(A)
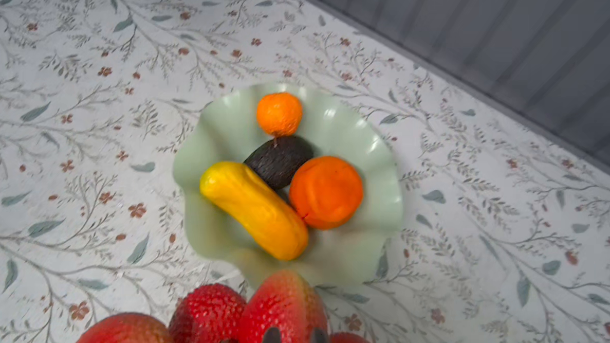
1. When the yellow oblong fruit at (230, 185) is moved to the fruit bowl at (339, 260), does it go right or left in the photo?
right
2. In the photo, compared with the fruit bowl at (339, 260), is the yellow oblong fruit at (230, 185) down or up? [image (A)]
up
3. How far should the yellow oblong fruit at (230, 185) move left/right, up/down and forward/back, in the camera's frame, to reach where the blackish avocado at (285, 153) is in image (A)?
right by 4.8 centimetres / up by 2.7 centimetres / forward by 5.7 centimetres
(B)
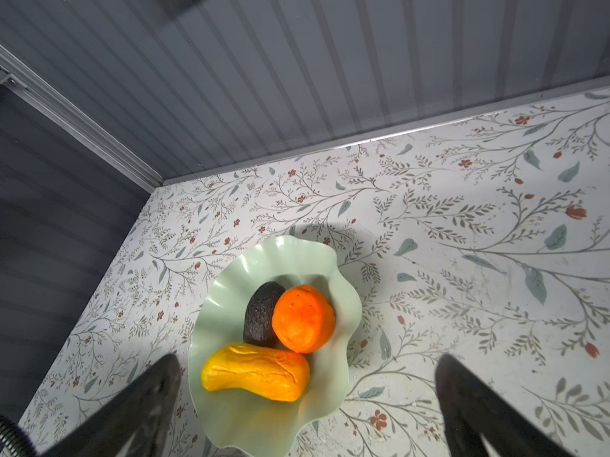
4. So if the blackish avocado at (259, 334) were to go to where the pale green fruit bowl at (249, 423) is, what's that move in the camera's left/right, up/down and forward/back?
left by 0.0 centimetres / down by 6.7 centimetres / back by 5.1 centimetres
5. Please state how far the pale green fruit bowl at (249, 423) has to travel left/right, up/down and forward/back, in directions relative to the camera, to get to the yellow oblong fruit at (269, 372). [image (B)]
right by 2.0 centimetres / up by 4.6 centimetres / forward by 0.7 centimetres
